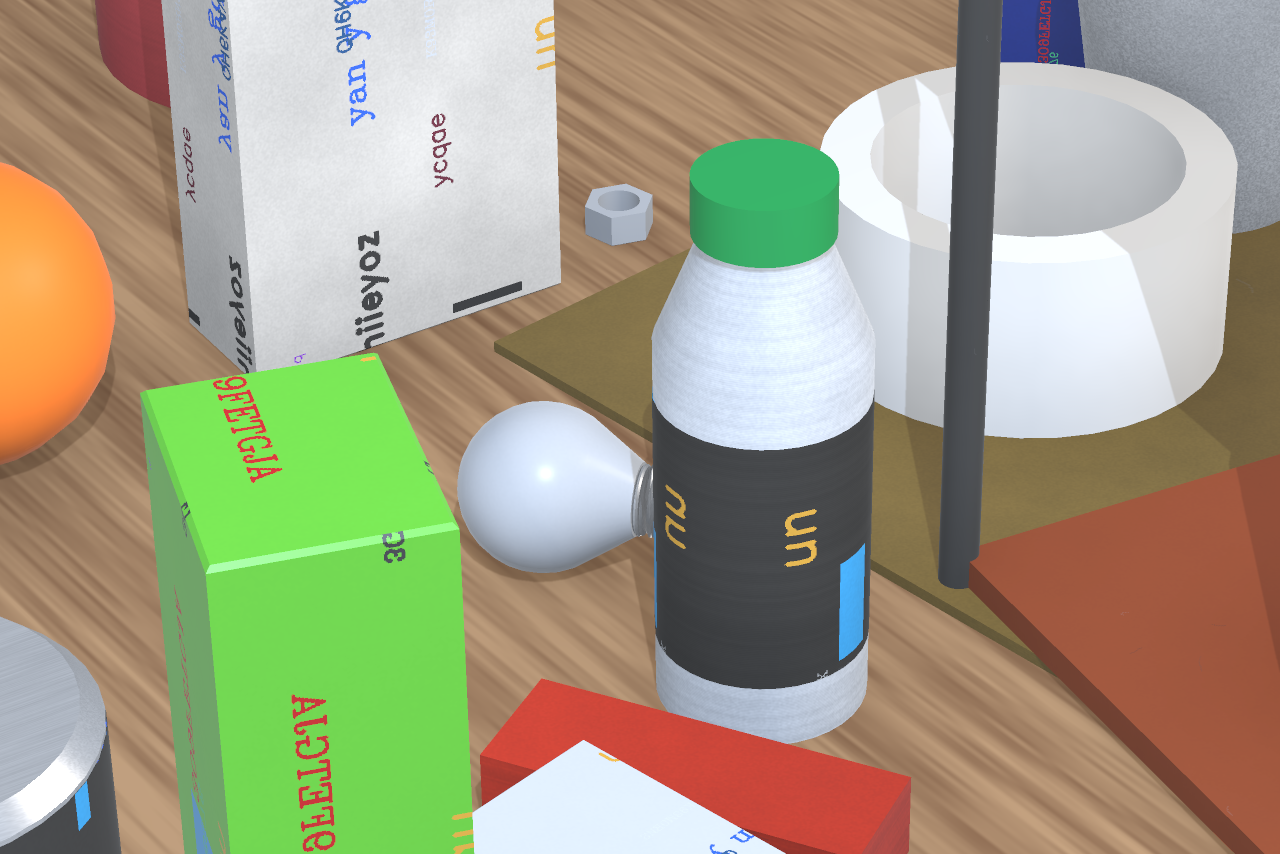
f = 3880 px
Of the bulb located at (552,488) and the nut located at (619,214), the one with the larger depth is the nut.
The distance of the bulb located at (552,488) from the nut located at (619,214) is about 16.1 cm.
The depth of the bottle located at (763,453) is 78.5 cm.
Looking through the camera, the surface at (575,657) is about 85.2 cm away.
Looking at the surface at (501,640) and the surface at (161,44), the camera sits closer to the surface at (501,640).
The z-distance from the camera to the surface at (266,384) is 55.6 cm.
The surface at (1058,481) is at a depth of 90.4 cm.
